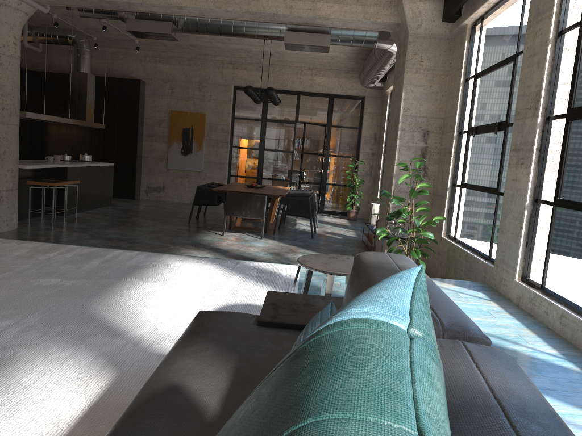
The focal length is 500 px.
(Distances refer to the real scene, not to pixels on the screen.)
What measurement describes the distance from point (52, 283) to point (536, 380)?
298cm

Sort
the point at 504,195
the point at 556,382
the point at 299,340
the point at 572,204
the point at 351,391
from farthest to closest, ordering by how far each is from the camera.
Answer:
the point at 504,195 → the point at 572,204 → the point at 556,382 → the point at 299,340 → the point at 351,391

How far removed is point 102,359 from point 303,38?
6.00 metres

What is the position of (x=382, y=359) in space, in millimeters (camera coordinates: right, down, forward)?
(96, 149, 529)

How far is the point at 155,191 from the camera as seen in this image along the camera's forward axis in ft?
43.5

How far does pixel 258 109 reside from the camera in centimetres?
1314

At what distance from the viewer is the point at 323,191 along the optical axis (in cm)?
1330

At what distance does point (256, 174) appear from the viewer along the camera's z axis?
13.3 m

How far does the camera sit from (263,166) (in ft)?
43.7

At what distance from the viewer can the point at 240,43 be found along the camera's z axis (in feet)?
36.4

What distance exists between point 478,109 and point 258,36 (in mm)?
3692

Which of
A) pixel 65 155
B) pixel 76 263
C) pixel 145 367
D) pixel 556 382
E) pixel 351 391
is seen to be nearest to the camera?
pixel 351 391

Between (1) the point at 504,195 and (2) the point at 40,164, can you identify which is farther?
(2) the point at 40,164

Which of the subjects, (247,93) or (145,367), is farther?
(247,93)

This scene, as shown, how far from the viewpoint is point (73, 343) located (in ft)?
7.93

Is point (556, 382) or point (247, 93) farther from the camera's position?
point (247, 93)

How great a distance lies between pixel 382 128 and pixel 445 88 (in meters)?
5.87

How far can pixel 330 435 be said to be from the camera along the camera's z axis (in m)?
0.40

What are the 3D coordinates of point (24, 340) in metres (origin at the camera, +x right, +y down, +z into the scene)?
(-1.28, 0.59, 2.42)

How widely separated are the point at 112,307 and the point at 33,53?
40.6 feet

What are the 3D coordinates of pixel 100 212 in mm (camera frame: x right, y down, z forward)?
(-3846, -121, 10196)

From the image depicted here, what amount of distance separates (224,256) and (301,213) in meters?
2.52

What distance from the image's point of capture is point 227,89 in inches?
507
